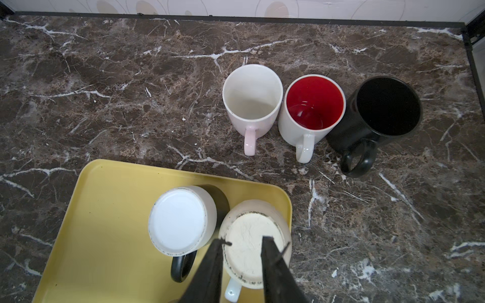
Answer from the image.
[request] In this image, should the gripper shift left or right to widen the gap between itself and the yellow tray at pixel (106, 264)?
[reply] Right.
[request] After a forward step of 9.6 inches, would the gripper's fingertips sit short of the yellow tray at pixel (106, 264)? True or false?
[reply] False.
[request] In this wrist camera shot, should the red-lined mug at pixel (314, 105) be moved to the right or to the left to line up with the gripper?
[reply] Left.
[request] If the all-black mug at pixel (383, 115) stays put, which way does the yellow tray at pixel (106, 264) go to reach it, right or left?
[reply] Right.
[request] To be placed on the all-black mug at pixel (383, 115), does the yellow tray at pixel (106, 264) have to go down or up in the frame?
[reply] Up.
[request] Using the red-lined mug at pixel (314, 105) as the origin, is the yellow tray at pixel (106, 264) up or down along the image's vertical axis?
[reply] Down.
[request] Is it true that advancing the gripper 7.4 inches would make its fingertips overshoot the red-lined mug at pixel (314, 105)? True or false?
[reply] False.
